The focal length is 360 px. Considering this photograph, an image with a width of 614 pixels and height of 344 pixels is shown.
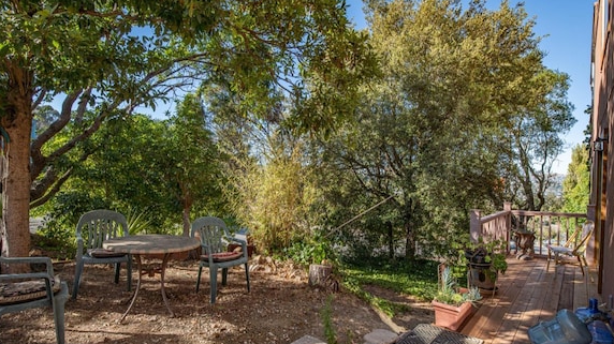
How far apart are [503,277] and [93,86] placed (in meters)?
6.02

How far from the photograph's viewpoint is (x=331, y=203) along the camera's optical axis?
8.95 m

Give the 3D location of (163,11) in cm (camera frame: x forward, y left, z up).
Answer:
(269, 106, 119)

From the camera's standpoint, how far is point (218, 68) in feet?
13.5

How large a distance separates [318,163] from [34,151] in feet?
18.6

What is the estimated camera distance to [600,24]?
6.50 metres

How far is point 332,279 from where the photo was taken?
467 cm

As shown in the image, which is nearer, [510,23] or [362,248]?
[362,248]

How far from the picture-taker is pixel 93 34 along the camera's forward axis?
3326 mm

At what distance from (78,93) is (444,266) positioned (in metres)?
5.16

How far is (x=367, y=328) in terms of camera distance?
3.82 metres

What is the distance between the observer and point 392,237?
937 cm

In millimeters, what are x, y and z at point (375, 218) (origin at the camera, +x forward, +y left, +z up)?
(8791, -1666, -1129)

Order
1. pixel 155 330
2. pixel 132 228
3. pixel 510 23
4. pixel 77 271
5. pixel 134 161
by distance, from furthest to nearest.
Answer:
pixel 510 23 → pixel 134 161 → pixel 132 228 → pixel 77 271 → pixel 155 330

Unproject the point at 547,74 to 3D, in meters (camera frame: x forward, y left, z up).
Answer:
(12.34, -8.28, 3.35)

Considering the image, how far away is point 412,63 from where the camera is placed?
336 inches

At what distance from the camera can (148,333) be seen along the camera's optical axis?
2.93 m

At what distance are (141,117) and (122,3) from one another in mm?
5155

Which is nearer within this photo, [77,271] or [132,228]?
[77,271]

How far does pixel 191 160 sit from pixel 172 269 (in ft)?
8.62

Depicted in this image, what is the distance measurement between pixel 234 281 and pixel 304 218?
2.07 metres

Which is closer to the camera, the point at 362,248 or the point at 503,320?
the point at 503,320

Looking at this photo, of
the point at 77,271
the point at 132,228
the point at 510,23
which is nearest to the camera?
the point at 77,271
